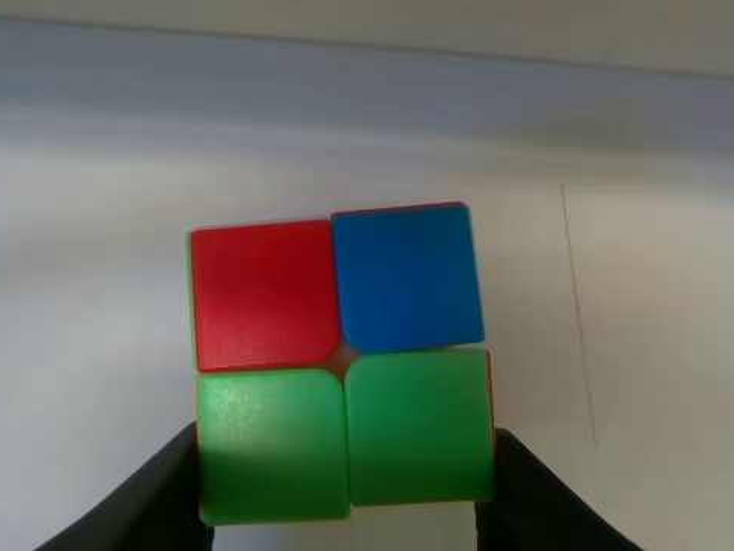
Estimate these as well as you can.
How wide does the hand have to open to take the puzzle cube near x=405, y=257?
around 23 mm

From this vantage point, how far off is the puzzle cube near x=405, y=257?
around 84 mm

